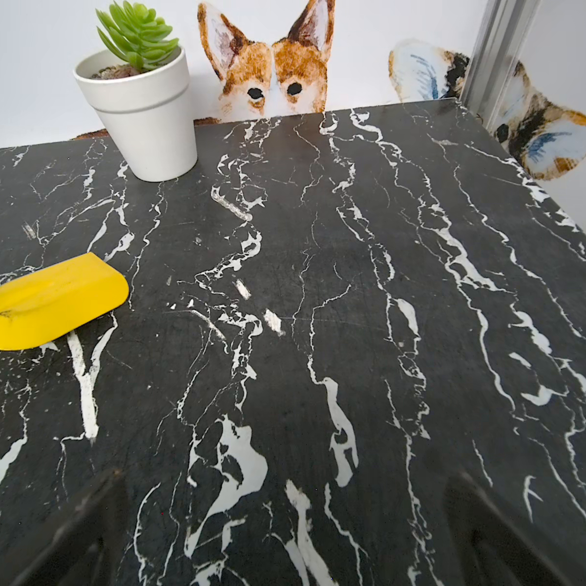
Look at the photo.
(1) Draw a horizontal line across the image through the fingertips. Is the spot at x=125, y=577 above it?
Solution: no
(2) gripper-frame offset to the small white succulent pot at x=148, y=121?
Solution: left 117 mm / up 88 mm / forward 239 mm
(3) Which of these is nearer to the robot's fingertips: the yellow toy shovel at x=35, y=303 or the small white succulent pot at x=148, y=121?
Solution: the yellow toy shovel
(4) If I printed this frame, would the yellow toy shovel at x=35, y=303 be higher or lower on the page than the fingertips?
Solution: higher
